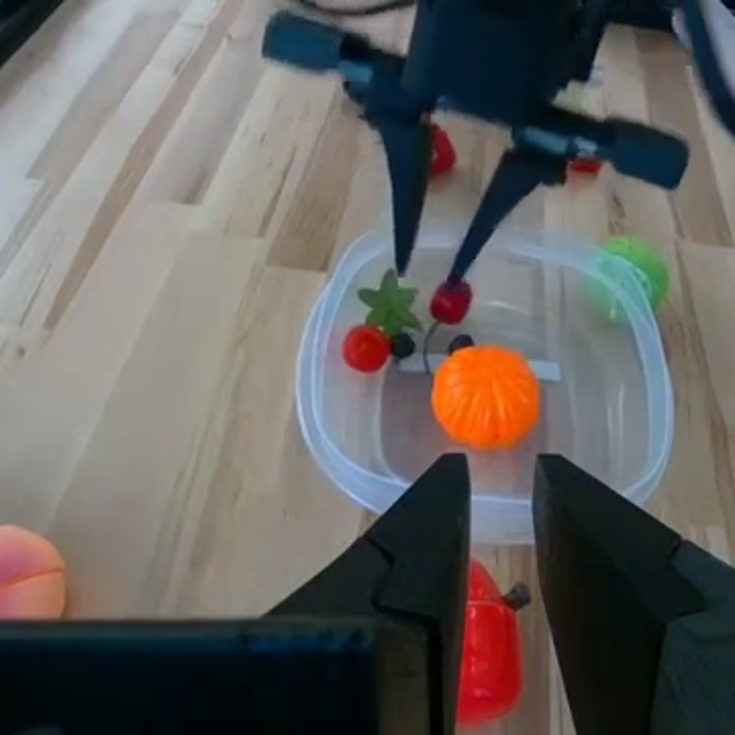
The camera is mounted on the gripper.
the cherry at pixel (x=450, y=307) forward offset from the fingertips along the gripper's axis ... 25.6 cm.
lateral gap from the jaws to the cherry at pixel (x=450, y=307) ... 1.2 cm to the left.
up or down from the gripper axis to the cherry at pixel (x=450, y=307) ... Down.
